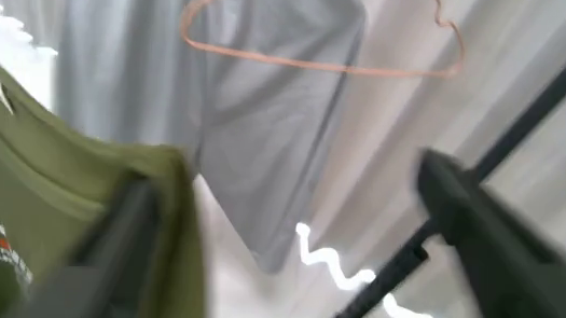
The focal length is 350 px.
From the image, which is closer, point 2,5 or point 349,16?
point 349,16

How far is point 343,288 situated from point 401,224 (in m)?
0.346

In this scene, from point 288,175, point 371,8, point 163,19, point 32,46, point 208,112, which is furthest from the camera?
point 32,46

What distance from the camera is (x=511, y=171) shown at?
0.961 m

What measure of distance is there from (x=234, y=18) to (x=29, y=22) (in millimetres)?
1826

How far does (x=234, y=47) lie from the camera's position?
51.6cm

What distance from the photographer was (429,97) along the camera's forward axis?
987 mm

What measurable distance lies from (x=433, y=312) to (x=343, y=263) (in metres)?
0.352

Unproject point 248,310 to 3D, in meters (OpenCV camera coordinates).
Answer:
(-0.111, 0.487, 1.111)

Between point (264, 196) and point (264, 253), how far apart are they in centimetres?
18.4

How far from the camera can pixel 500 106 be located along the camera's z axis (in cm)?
91.0

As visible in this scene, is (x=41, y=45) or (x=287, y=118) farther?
(x=41, y=45)

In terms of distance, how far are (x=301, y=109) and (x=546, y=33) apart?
0.617 meters

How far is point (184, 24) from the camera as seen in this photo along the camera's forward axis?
0.470 meters

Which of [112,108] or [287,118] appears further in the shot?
[287,118]

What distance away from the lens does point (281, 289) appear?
3.979 ft

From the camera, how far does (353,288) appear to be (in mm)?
1313

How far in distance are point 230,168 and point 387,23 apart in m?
0.611

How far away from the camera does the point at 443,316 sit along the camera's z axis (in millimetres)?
1242

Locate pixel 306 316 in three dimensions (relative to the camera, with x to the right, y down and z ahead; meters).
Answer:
(0.080, 0.529, 1.170)

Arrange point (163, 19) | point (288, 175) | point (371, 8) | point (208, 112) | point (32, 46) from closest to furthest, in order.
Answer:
1. point (163, 19)
2. point (208, 112)
3. point (288, 175)
4. point (371, 8)
5. point (32, 46)

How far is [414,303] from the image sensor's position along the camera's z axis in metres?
1.265

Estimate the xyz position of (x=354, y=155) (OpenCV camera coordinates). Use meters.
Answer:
(0.230, -0.010, 1.153)
